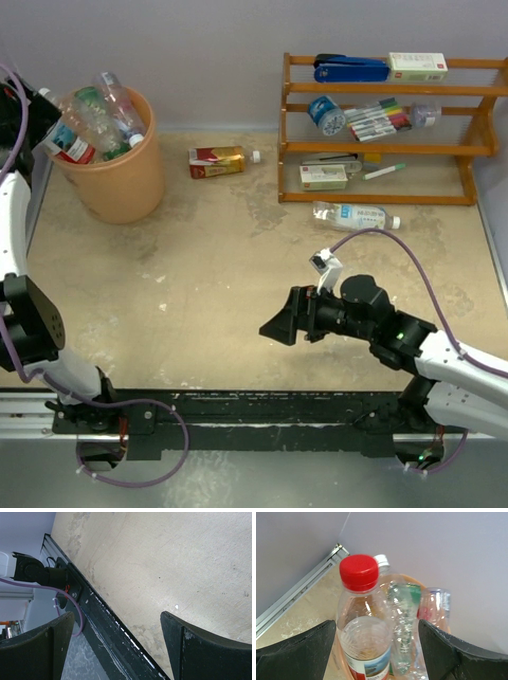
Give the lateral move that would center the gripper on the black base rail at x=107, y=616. 2.3 cm left
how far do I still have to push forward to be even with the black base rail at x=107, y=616 9.9 cm
